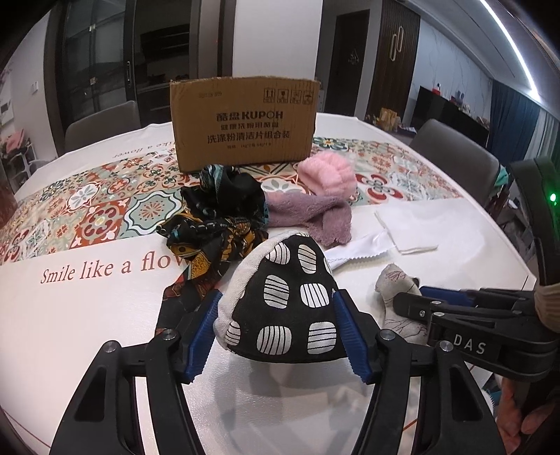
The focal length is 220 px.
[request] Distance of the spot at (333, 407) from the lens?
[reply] The camera sees the spot at (333, 407) at a depth of 11.8 centimeters.
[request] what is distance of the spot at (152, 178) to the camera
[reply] From the lens, the spot at (152, 178) is about 32.2 centimeters away.
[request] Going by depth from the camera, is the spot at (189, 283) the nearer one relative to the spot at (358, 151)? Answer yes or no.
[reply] Yes.
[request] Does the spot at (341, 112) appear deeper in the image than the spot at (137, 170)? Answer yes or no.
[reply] Yes.
